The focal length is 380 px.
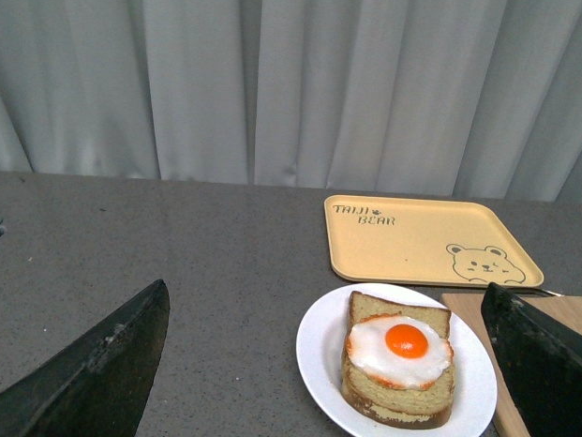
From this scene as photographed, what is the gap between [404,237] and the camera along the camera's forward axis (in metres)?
0.621

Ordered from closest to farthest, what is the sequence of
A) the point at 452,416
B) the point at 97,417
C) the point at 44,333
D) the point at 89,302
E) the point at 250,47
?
the point at 97,417, the point at 452,416, the point at 44,333, the point at 89,302, the point at 250,47

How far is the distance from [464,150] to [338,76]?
0.922 feet

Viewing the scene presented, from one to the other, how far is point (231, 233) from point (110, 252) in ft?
0.593

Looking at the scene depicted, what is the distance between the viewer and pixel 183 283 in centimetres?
49.7

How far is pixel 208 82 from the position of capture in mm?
639

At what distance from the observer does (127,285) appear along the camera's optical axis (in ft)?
1.602

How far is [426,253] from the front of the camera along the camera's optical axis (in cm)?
58.6

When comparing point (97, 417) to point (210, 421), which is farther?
point (210, 421)

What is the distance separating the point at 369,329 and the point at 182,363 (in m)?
0.200

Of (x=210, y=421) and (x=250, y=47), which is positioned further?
(x=250, y=47)

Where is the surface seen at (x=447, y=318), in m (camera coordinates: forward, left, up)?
(0.385, -0.162, -0.103)

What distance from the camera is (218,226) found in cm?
61.8

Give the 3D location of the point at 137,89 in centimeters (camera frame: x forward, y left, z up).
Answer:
(65.7, 27.1, 22.7)

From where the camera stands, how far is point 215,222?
0.628 m

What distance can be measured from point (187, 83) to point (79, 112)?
22.4 cm

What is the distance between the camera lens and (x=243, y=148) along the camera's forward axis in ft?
2.319

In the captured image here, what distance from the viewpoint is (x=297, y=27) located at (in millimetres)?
584

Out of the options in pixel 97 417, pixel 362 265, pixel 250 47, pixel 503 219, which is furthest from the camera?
pixel 503 219

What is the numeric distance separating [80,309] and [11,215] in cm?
29.5

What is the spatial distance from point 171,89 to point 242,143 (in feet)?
0.496

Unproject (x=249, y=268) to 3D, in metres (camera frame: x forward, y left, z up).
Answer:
(0.531, 0.059, -0.071)

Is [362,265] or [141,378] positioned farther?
[362,265]
